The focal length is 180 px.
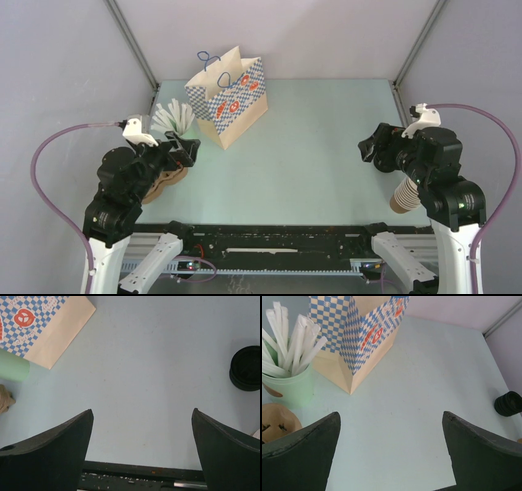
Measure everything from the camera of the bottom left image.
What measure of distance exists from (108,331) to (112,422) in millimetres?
304

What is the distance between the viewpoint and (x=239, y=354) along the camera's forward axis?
14.27 inches

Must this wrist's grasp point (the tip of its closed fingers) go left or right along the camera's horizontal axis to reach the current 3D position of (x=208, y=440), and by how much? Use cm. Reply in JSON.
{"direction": "right", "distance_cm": 4.0}

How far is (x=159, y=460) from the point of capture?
0.461 meters

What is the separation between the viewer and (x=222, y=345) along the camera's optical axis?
1.485ft

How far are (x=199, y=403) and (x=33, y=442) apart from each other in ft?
1.409

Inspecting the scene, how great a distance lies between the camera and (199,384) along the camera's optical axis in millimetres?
457

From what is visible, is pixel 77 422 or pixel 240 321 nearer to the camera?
pixel 77 422

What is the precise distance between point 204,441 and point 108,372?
0.479m

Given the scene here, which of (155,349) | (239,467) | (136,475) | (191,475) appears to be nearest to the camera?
(239,467)

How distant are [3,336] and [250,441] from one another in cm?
61.5

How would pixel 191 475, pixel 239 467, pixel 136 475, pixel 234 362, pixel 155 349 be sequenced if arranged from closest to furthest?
1. pixel 239 467
2. pixel 234 362
3. pixel 191 475
4. pixel 136 475
5. pixel 155 349

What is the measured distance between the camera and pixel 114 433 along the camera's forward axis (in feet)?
1.713

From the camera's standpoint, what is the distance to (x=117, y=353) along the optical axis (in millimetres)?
568

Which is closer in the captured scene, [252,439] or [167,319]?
[252,439]

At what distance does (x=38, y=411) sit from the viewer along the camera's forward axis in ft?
2.110

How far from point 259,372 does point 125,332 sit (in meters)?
0.396

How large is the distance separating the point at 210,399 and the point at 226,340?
6.66 inches

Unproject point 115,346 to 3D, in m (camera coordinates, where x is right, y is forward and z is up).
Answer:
(-0.044, 0.576, 0.154)

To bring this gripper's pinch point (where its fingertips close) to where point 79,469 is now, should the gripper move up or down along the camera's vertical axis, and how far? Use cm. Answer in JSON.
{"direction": "down", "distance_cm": 3.5}

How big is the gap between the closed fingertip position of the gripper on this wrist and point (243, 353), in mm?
334

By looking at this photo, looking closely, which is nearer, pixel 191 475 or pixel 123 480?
pixel 191 475

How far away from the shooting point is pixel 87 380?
59.1 centimetres

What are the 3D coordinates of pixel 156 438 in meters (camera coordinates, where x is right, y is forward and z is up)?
(0.074, 0.473, -0.122)

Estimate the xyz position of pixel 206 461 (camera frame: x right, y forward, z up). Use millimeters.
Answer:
(51, 112, -45)

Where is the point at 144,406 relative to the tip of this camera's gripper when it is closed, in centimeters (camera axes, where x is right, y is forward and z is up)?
(3.2, 35.3, -2.0)

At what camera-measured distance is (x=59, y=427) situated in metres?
0.107
